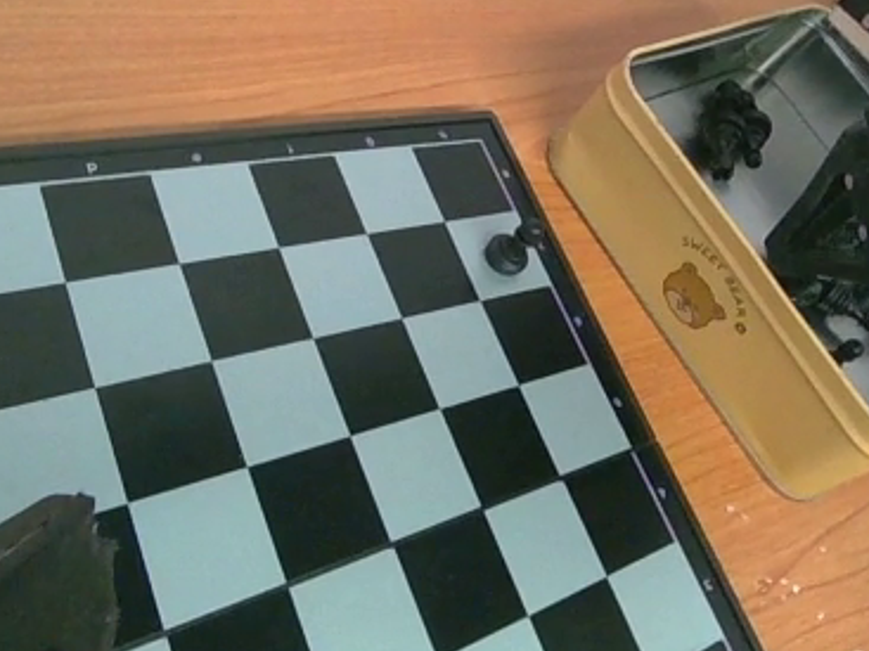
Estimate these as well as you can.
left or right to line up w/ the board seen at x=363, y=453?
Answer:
left
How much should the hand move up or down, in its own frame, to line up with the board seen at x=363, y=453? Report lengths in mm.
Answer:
100 millimeters down
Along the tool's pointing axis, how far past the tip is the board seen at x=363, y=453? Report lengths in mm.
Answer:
141 millimeters
